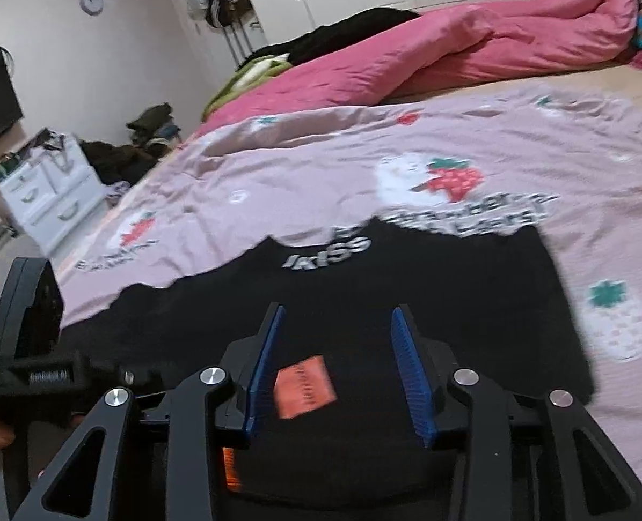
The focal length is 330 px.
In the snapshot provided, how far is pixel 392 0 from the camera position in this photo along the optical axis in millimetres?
1806

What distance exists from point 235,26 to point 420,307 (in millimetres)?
3310

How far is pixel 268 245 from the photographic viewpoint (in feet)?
1.236

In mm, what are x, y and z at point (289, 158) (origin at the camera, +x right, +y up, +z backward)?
(-57, 179, -562)

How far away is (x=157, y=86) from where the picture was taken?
2.291 m

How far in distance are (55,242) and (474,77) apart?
177.2 centimetres

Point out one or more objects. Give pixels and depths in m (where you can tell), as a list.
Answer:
- rolled pink quilt (476, 36): 0.662 m
- white dresser (52, 192)

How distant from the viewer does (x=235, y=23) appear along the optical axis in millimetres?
2471

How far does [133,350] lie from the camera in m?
0.309

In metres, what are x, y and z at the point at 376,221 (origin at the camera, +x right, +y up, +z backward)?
(0.059, 0.042, -0.345)

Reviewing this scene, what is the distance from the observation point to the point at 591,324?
18.1cm

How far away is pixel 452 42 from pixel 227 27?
2.799 metres

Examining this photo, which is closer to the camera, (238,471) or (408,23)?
(238,471)

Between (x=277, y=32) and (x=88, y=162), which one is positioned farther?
(x=277, y=32)

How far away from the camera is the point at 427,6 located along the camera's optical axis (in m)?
1.791

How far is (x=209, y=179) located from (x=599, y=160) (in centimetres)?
66.6

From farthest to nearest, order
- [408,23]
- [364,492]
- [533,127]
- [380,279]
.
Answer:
[408,23], [533,127], [380,279], [364,492]

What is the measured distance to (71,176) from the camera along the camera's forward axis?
127.8 cm
